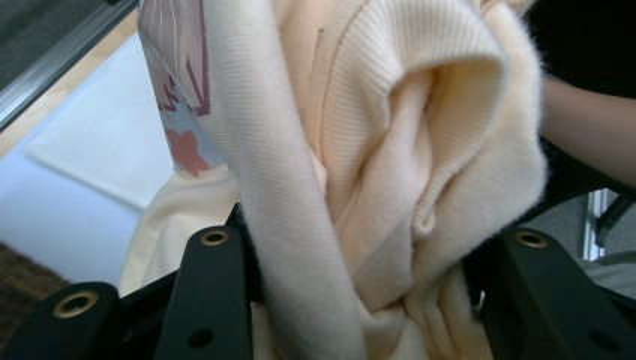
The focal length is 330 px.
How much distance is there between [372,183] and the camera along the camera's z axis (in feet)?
0.229

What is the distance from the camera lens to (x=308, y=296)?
68 millimetres

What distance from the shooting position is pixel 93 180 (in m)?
0.374

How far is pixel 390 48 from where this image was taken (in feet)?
0.202

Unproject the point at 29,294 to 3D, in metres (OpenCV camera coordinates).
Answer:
(-0.287, 0.115, 0.322)

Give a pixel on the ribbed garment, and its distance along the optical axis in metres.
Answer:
(375, 150), 0.070 metres

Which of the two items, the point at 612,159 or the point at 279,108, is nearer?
the point at 279,108

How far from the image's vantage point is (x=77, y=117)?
399 mm

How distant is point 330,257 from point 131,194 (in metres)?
0.376

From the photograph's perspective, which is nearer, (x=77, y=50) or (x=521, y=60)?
(x=521, y=60)

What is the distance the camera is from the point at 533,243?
73 millimetres

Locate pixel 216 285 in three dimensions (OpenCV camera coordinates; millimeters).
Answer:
(-19, 20, 62)

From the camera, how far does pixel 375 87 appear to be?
0.204 feet

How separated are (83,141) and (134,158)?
0.212ft

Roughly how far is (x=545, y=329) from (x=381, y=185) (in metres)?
0.037

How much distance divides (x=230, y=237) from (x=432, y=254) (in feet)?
0.155

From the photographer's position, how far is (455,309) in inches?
3.18
